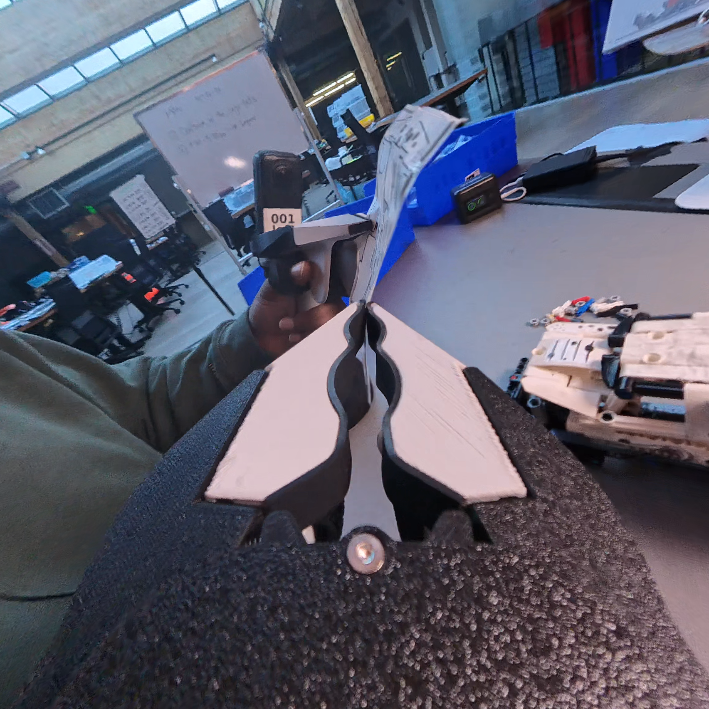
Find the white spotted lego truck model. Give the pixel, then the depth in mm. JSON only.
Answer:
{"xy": [661, 371], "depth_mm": 143}

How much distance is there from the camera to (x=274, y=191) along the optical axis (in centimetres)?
31.6

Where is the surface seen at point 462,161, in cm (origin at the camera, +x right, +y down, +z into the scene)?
(21.5, -38.1, 63.0)

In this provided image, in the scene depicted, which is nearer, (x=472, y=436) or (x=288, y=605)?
(x=288, y=605)

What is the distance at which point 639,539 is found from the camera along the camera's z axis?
17.1 cm

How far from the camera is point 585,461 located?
0.689 feet

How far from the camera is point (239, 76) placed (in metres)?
2.04

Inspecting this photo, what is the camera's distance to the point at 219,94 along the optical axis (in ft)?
6.74

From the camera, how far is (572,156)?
51.6 cm

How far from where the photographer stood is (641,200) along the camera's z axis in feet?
1.27

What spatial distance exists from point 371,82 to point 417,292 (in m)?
5.83

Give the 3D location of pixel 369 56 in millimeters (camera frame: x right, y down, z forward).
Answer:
(240, -4287, 4592)

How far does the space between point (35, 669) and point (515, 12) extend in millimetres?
6042

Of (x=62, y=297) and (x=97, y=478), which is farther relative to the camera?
(x=62, y=297)

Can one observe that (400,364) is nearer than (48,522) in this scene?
Yes

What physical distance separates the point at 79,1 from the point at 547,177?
582.7cm

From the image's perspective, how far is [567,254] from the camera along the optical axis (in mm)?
380

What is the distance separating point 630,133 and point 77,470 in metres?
1.69
